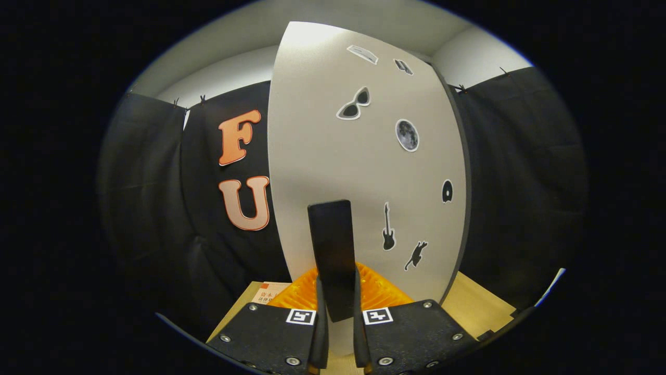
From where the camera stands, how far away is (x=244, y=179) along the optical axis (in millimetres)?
764

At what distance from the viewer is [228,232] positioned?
785 mm

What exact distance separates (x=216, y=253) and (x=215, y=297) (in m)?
0.353

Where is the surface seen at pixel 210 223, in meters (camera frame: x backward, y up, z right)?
(-0.764, -0.188, -0.725)

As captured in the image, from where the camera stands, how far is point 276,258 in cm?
80.0

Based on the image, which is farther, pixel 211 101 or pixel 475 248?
pixel 475 248

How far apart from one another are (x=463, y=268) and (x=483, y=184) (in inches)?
30.50

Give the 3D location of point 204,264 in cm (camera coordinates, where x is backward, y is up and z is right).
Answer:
(-69.1, -47.9, -79.1)

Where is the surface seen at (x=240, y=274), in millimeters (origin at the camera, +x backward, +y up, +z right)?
(-801, -558, -590)

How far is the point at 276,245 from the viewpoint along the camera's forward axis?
0.792 meters

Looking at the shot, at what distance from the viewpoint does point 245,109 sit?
72.2cm

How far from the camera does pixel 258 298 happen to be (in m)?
0.496

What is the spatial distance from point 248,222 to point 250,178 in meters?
0.256

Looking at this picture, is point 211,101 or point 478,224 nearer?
point 211,101

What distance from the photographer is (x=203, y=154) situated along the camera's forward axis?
2.406ft

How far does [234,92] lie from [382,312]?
47.19 inches

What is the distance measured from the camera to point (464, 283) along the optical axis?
52.4cm

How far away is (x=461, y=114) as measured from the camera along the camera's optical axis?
867 mm

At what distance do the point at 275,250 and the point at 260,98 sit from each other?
0.937 m

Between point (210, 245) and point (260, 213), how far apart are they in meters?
0.437
